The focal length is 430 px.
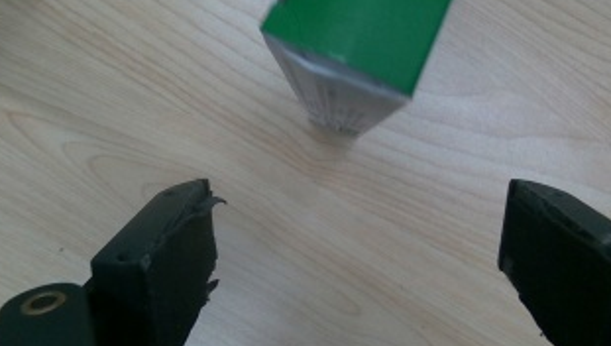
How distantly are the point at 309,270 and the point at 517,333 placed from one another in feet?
0.364

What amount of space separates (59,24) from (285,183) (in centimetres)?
13.4

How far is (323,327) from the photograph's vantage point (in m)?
0.214

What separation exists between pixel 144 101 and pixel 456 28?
156mm

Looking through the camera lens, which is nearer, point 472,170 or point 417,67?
point 417,67

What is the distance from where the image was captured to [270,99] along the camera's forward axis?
0.210 metres

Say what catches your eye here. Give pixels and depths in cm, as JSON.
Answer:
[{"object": "carton", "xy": [370, 14], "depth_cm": 6.6}]

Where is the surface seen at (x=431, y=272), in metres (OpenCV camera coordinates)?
(0.063, 0.050, 0.210)

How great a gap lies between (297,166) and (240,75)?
5.2 cm

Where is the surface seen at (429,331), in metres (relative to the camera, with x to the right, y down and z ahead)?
(0.063, 0.080, 0.212)

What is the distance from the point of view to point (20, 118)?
0.708 ft

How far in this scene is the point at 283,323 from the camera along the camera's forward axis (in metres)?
0.215

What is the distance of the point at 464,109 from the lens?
0.206 metres

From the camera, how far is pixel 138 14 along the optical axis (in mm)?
211

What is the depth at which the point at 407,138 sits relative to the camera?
20.8cm

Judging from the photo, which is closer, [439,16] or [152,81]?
[439,16]

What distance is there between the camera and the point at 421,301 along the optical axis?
0.693ft
